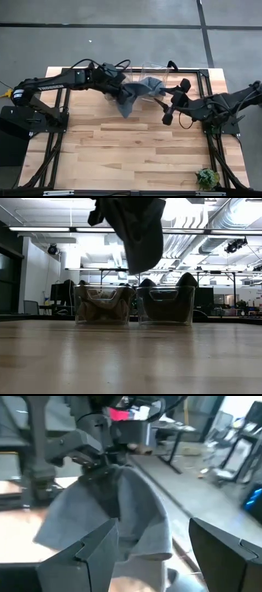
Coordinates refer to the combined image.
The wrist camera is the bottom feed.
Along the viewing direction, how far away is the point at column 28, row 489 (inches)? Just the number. 26.3
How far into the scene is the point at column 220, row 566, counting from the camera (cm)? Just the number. 7.2
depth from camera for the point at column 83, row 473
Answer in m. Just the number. 0.251
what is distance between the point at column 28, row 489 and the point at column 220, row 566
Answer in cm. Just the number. 72.9
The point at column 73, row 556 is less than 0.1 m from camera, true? Yes
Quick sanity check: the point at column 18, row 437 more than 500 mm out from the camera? Yes
